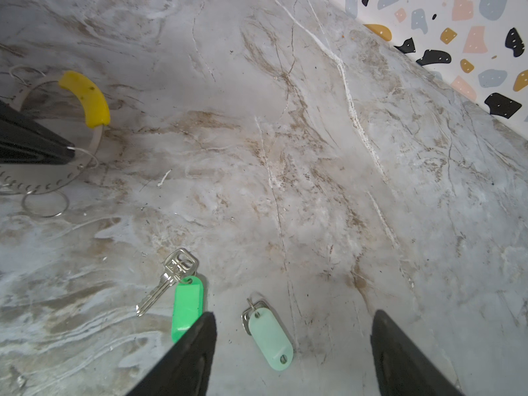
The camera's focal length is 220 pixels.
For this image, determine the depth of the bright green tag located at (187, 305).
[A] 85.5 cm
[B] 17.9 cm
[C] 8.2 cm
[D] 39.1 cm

B

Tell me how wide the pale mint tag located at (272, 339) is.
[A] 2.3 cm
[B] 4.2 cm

A

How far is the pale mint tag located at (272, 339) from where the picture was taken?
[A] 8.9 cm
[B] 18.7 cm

B

